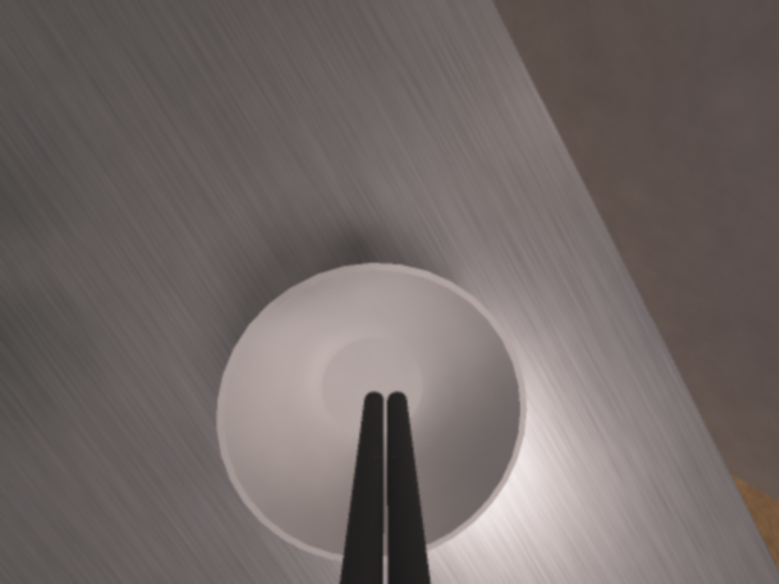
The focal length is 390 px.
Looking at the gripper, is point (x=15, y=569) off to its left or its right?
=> Left.
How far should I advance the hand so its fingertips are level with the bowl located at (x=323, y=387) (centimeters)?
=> Approximately 9.8 cm.
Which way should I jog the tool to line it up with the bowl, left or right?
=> Left.
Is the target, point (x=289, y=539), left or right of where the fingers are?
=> Left.
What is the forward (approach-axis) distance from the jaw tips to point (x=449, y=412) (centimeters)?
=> Approximately 9.6 cm.
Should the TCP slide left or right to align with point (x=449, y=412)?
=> Right.
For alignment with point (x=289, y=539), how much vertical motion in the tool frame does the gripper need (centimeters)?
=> Down: 8.1 cm.
